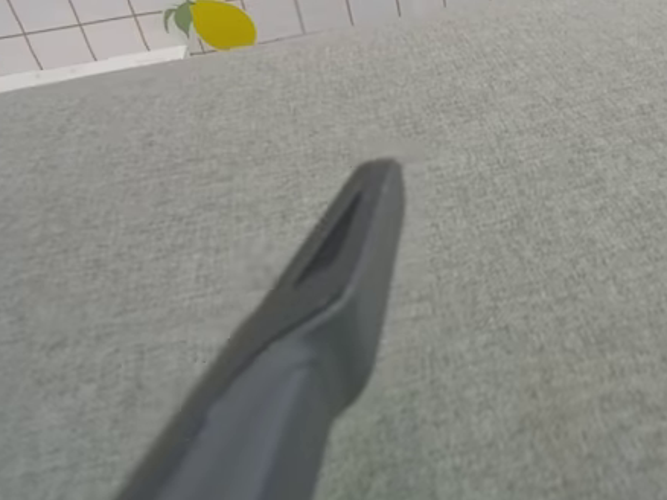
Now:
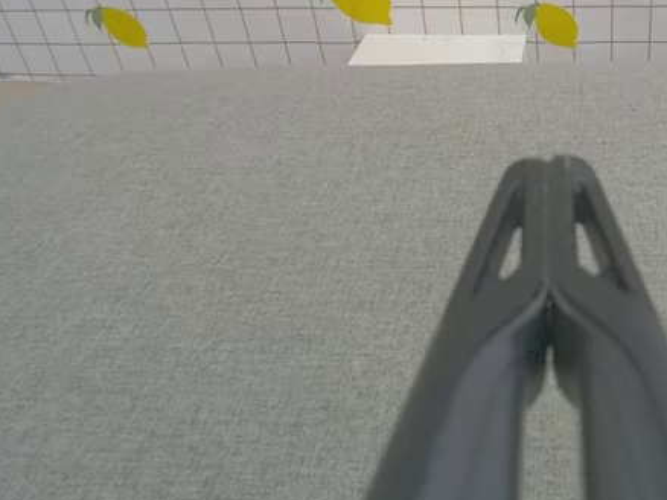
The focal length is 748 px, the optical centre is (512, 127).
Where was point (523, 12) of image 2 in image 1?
[173, 17]
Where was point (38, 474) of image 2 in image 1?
out of view
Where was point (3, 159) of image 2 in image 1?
out of view
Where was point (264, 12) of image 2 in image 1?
out of view
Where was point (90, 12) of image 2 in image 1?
out of view
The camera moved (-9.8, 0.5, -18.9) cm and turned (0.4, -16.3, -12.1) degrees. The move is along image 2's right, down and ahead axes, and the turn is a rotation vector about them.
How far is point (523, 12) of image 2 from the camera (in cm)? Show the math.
In image 1: (173, 17)
Lens distortion: small
Without the rotation = (173, 17) rotated by (-0.4, 16.3, 12.1) degrees = (431, -11)
Parallax in x = 431 - 523 = -92 px
Pixels from centre = 431 - 512 = -81 px
Depth = (focal length · move right - pixels from centre · move ahead) / parallax = (748 · (-9.8) - (-81) · (-18.9)) / (-92) = (-7330.4 - 1530.9) / (-92) = -8861.3 / (-92) = 96.3 cm
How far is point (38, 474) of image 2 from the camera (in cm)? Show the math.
In image 1: out of view, so can't triangulate
Depth by eye ≈ 23.5 cm
